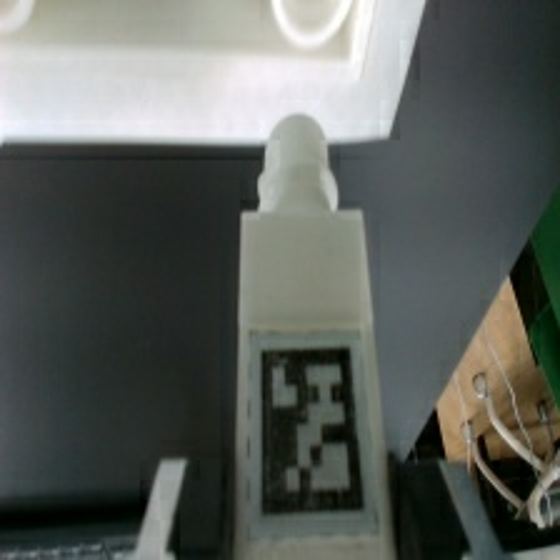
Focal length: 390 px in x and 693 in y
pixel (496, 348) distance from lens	186.1 centimeters
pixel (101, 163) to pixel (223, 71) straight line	9.2 centimeters
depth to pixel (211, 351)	32.0 centimeters
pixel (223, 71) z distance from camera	16.5 centimeters
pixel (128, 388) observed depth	33.2 centimeters
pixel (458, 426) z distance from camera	215.1 centimeters
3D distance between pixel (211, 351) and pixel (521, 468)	256.4 centimeters
